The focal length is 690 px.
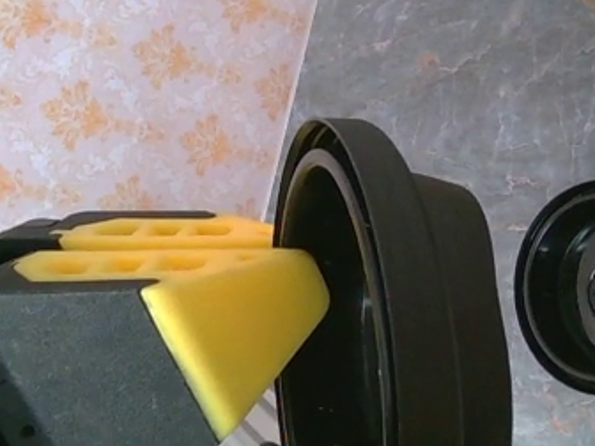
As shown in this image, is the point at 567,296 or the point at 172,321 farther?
the point at 567,296

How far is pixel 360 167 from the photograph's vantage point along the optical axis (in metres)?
0.101

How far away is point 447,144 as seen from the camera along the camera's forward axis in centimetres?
44.7

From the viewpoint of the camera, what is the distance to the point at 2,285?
140mm

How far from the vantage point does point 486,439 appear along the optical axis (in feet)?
0.297

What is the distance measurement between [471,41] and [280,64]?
295 millimetres

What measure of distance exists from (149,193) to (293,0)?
237 millimetres

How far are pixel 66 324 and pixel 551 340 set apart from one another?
0.756ft

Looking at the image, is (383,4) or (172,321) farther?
(383,4)

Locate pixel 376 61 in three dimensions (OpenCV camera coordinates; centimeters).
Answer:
(6.1, -12.4, 52.6)

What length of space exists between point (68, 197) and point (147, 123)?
97 millimetres

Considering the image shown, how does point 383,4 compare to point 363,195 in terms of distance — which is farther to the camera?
point 383,4

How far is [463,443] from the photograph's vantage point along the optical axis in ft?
0.284

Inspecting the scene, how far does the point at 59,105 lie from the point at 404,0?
0.307 meters

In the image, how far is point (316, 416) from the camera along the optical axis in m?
0.160

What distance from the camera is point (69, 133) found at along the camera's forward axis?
62.3 centimetres

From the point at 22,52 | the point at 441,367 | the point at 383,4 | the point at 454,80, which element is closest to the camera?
the point at 441,367

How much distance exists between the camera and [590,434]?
1.079 ft

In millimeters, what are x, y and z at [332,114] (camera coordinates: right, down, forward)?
(29, -89, 570)

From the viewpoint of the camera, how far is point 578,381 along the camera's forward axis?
0.280 meters

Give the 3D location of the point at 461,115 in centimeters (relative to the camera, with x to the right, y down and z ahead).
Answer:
(10.6, -6.9, 43.9)

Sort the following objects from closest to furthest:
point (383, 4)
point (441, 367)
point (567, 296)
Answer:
point (441, 367)
point (567, 296)
point (383, 4)
